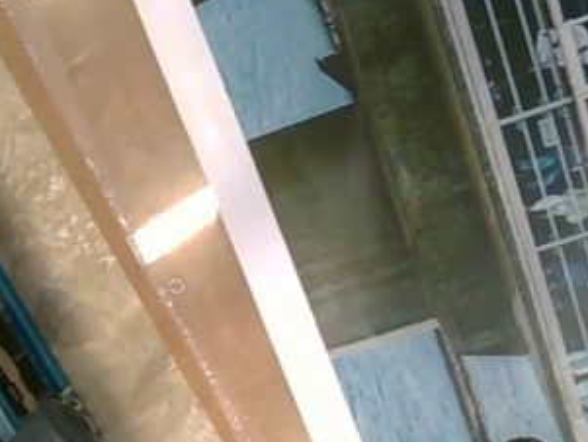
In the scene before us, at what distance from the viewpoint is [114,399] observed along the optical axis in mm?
262

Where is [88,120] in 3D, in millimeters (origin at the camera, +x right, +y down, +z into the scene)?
(-58, -28, 243)

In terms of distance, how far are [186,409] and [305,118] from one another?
0.324ft

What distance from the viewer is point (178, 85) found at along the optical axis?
233mm

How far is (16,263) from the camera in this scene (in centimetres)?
25.6

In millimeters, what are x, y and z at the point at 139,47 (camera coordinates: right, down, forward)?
(-42, -47, 237)

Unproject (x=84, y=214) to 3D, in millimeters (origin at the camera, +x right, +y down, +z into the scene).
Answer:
(-62, -2, 249)

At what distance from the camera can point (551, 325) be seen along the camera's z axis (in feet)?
0.766

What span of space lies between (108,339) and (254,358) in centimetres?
4.6

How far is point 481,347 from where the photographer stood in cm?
23.8

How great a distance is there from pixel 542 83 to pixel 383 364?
88 millimetres

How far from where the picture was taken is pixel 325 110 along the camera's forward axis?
0.229 m

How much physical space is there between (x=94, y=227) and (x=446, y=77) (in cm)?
10.9

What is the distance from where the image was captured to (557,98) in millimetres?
220

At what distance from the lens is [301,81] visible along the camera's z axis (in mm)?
228

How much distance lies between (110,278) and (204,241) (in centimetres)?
3.2

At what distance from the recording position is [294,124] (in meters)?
0.231

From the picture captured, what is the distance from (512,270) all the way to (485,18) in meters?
0.067
